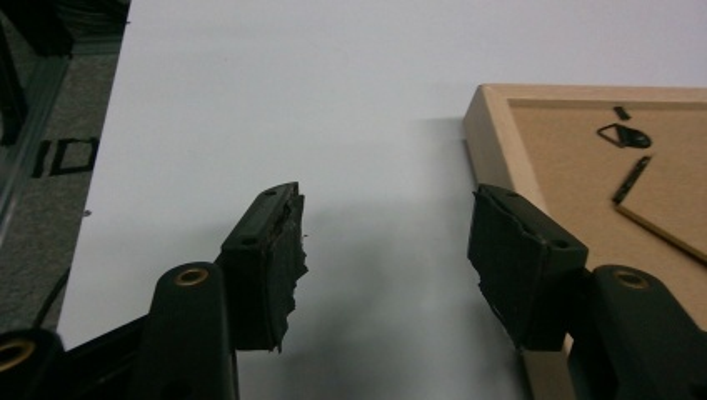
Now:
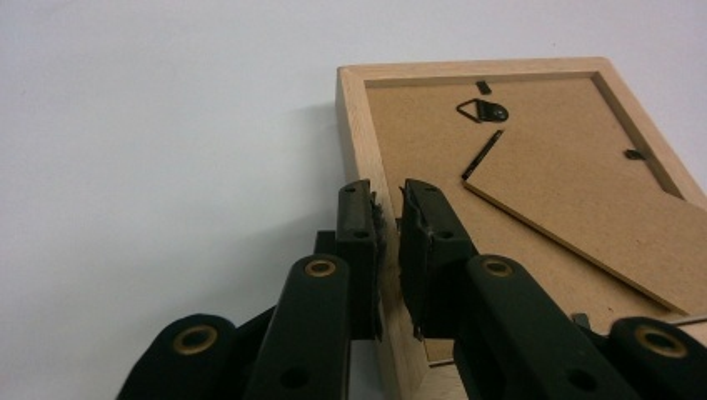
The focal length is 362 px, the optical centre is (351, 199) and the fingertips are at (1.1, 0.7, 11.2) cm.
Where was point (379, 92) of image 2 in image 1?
[519, 111]
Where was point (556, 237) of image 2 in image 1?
out of view
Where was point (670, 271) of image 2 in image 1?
out of view
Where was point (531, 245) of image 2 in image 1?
[694, 275]
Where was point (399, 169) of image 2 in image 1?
[549, 187]
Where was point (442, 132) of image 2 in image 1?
[586, 154]
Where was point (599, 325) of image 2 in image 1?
out of view
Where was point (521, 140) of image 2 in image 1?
[671, 168]
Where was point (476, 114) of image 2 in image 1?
[617, 139]
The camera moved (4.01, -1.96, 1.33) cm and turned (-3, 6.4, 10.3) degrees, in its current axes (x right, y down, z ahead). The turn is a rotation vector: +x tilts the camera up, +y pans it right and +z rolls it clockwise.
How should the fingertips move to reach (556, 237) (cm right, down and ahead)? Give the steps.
Same point in image 1: out of view, so can't triangulate
Estimated depth ≈ 11.3 cm
Right of the camera = (x − centre x) × depth / focal length = (556 − 351) × 11.3 / 362 = 6.4 cm
Down from the camera = (y − centre y) × depth / focal length = (237 − 199) × 11.3 / 362 = 1.2 cm
From the fingertips = (right, down, depth) − fingertips = (6.4, 1.2, 11.3) − (1.1, 0.7, 11.2) = (5.3, 0.5, 0.1) cm
Is that point where the fingertips would close? no
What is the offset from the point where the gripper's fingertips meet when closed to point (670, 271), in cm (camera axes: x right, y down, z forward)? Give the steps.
Same point in image 1: out of view, so can't triangulate
Estimated depth ≈ 10.8 cm
Right of the camera = (x − centre x) × depth / focal length = (670 − 351) × 10.8 / 362 = 9.5 cm
Down from the camera = (y − centre y) × depth / focal length = (271 − 199) × 10.8 / 362 = 2.1 cm
From the fingertips = (right, down, depth) − fingertips = (9.5, 2.1, 10.8) − (1.1, 0.7, 11.2) = (8.4, 1.4, -0.4) cm
Is that point where the fingertips would close? no
